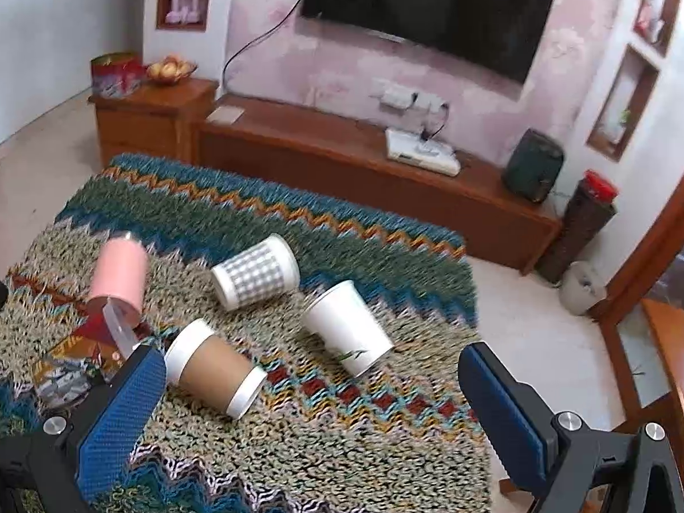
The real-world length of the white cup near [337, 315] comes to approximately 8.7 cm.
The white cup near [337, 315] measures 6.1 cm across.
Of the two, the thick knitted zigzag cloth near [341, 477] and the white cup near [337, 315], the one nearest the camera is the thick knitted zigzag cloth.
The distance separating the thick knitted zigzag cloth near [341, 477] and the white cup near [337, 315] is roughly 16.5 cm.
